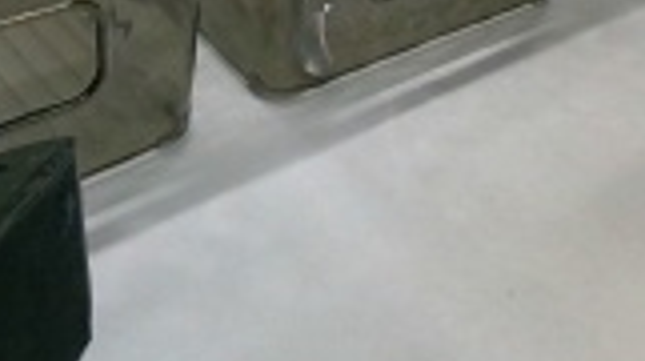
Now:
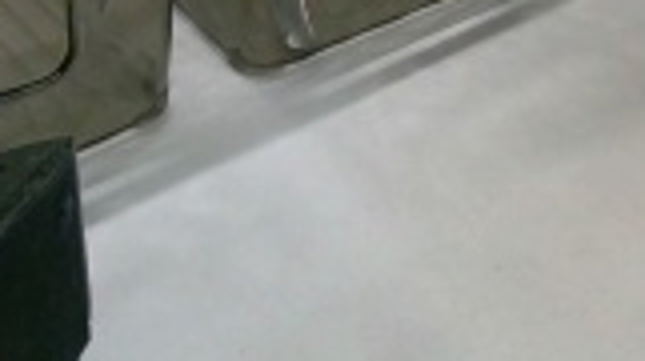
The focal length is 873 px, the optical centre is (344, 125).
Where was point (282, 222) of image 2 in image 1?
[299, 245]
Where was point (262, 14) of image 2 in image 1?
[282, 41]
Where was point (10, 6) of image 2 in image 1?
[38, 29]
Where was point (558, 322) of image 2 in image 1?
[569, 349]
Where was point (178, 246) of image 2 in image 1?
[197, 266]
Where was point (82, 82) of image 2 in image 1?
[107, 104]
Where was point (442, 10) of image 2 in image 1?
[457, 39]
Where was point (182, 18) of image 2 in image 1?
[205, 44]
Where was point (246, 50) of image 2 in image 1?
[265, 75]
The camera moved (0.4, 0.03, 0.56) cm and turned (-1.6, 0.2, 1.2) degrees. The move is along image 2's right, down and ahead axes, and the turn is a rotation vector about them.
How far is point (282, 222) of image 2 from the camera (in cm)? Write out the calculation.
In image 1: (299, 245)
Lens distortion: small
Corrected for the turn = (299, 245) rotated by (1.6, -0.2, -1.2) degrees = (298, 221)
Parallax in x = 298 - 282 = 16 px
Pixels from centre = 298 - 344 = -46 px
Depth = (focal length * move right - pixels from centre * move ahead) / parallax = (873 * 0.4 - (-46) * 0.56) / 16 = (349.2 - (-25.76)) / 16 = 374.96 / 16 = 23.4 cm
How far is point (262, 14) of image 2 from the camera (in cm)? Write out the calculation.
In image 1: (282, 41)
Lens distortion: small
Corrected for the turn = (282, 41) rotated by (1.6, -0.2, -1.2) degrees = (277, 18)
Parallax in x = 277 - 262 = 15 px
Pixels from centre = 277 - 344 = -67 px
Depth = (focal length * move right - pixels from centre * move ahead) / parallax = (873 * 0.4 - (-67) * 0.56) / 15 = (349.2 - (-37.52)) / 15 = 386.72 / 15 = 25.8 cm
